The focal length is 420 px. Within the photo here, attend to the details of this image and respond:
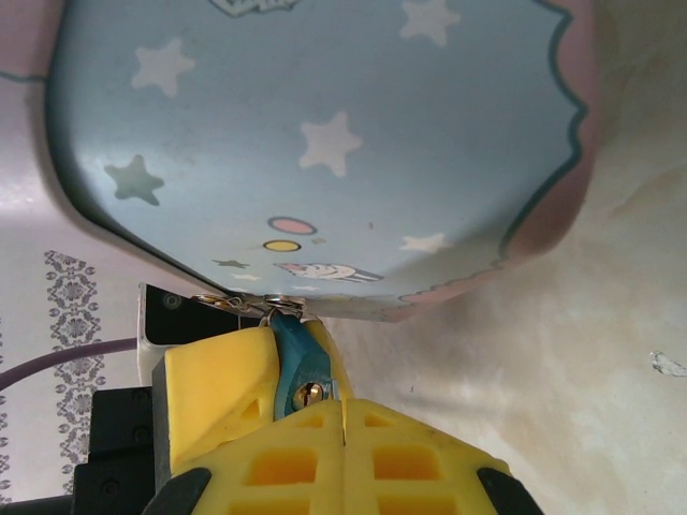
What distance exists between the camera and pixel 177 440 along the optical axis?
0.344 ft

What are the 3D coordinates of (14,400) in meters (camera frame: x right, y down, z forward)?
(-0.492, 0.207, 0.624)

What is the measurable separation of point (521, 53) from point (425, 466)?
64mm

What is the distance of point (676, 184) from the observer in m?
0.10

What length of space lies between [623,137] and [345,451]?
11.2 centimetres

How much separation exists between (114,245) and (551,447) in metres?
0.17

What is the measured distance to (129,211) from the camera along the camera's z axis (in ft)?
0.20

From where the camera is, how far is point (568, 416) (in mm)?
150

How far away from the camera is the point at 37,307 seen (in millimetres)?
656

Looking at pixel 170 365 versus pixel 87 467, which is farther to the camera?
pixel 87 467

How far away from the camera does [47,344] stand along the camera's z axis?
0.65 m

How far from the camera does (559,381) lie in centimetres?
15.2

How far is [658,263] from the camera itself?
0.11 m

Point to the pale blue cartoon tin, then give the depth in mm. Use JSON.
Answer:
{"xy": [322, 140], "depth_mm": 52}

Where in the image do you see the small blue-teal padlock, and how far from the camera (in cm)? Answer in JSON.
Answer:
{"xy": [290, 359], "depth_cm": 10.5}

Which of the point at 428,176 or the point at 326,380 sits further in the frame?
the point at 326,380

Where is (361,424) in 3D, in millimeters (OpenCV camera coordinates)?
(3, 30, 79)

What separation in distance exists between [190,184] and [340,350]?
0.40m

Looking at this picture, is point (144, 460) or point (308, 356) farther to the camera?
point (144, 460)
